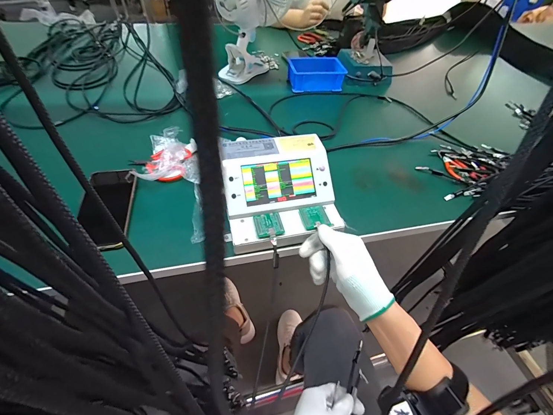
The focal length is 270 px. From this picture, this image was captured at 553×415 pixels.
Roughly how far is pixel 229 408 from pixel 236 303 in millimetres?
536

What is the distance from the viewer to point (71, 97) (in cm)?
61.5

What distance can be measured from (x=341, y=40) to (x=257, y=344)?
43.51 inches

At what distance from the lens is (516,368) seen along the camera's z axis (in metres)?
0.866

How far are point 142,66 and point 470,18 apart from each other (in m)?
1.211

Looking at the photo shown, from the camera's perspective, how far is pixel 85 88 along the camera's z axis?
63.6 cm

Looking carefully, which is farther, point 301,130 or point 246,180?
point 301,130

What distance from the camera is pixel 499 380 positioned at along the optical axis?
875 mm

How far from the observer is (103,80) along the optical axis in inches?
26.03

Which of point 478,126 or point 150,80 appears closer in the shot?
point 150,80

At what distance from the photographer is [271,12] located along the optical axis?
66.6cm

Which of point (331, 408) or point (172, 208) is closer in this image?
point (331, 408)

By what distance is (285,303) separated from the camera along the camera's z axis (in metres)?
1.136

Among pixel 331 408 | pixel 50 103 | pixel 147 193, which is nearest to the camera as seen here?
pixel 331 408

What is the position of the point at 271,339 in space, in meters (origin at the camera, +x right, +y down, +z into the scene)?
(-0.021, 0.524, 1.068)

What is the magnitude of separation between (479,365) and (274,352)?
0.704 metres

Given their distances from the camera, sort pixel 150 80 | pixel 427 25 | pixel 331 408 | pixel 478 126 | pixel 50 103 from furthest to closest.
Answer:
pixel 427 25, pixel 478 126, pixel 150 80, pixel 50 103, pixel 331 408

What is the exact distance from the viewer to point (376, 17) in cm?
70.2

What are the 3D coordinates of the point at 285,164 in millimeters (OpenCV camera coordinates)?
(15, -68, 424)

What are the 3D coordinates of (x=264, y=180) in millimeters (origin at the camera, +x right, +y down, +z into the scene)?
(-18, -41, 415)

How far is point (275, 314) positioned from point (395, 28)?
3.914 ft

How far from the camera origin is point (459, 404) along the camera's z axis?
29.0 centimetres

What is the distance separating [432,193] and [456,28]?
1.024 m
